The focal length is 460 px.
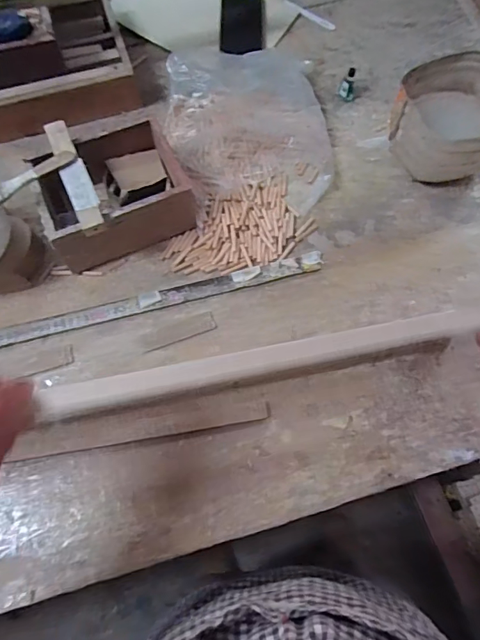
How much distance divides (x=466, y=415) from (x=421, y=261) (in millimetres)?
211

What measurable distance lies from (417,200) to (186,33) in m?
0.485

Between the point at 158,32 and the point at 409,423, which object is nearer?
the point at 409,423

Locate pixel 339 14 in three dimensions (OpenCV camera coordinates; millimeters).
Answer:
(176, -540, 812)

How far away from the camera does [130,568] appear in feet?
1.646

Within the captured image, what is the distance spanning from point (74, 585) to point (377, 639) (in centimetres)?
32.8

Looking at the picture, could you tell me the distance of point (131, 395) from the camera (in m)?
0.561

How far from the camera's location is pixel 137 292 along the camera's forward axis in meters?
0.610

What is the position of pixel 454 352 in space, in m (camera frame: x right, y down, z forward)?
(0.271, 0.042, 0.581)

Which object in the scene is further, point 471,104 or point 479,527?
point 479,527

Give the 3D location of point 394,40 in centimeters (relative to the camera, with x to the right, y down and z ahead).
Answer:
(26.6, -48.3, 79.2)

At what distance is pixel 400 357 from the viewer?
22.90 inches

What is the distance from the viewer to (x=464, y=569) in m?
1.082

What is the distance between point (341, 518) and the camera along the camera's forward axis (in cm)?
120.1

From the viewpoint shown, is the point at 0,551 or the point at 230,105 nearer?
the point at 0,551

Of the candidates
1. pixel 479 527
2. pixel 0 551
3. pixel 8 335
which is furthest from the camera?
pixel 479 527

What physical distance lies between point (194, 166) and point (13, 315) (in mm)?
320

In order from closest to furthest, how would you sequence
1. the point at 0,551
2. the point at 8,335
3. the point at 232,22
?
the point at 0,551, the point at 8,335, the point at 232,22

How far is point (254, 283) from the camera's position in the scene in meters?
0.616

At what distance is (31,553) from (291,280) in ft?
1.458

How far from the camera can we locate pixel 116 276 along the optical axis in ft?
2.037

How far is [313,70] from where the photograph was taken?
2.533ft

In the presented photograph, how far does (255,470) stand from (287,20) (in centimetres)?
75.9
